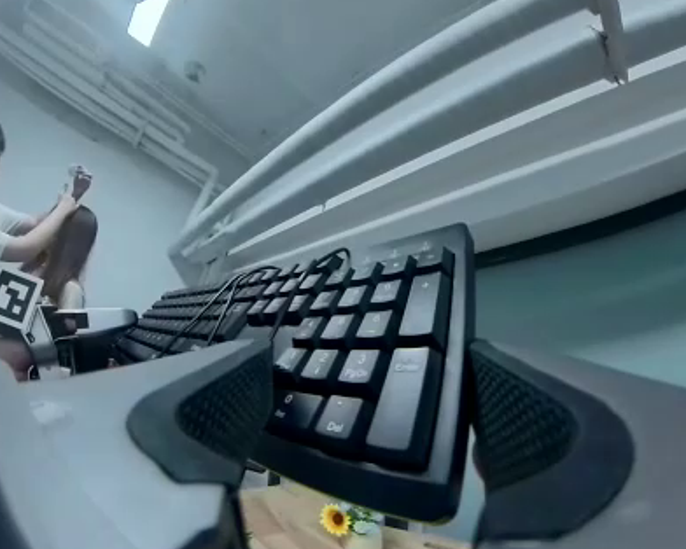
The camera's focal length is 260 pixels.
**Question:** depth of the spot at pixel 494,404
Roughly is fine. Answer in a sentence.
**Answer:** The camera is separated from the spot at pixel 494,404 by 3 inches.

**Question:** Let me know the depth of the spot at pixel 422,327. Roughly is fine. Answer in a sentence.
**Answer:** The spot at pixel 422,327 has a depth from the camera of 4 inches.

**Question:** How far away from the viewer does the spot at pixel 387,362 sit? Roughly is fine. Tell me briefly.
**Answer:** The depth at the spot at pixel 387,362 is 4 inches.

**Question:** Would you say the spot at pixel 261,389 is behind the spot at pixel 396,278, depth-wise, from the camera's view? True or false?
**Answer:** false

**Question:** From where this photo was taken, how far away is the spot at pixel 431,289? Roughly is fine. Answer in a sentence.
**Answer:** Relative to the camera, the spot at pixel 431,289 sits at a depth of 4 inches.

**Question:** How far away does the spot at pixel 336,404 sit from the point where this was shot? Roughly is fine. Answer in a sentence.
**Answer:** In this image, the depth of the spot at pixel 336,404 is roughly 4 inches.

